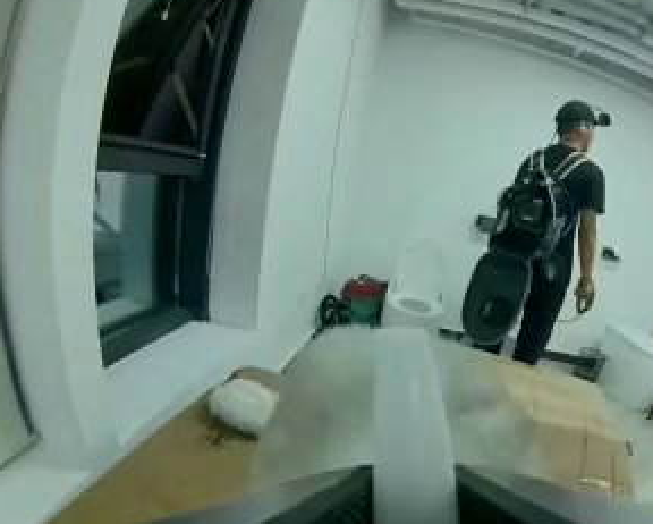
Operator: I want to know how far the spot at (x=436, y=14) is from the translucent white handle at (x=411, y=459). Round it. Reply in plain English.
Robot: Taking depth into account, the spot at (x=436, y=14) and the translucent white handle at (x=411, y=459) are 322 centimeters apart.
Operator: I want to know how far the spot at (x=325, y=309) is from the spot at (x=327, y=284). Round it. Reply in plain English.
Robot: Taking depth into account, the spot at (x=325, y=309) and the spot at (x=327, y=284) are 19 centimeters apart.
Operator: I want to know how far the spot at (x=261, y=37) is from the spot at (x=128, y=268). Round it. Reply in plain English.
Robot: Taking depth into account, the spot at (x=261, y=37) and the spot at (x=128, y=268) are 107 centimeters apart.
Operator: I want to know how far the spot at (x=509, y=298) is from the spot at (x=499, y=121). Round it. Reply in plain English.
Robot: Taking depth into account, the spot at (x=509, y=298) and the spot at (x=499, y=121) are 170 centimeters apart.
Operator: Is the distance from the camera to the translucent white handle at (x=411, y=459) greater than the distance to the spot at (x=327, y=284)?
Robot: no
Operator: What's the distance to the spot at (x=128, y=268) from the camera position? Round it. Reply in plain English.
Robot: Seen from the camera, the spot at (x=128, y=268) lies at a depth of 147 centimeters.
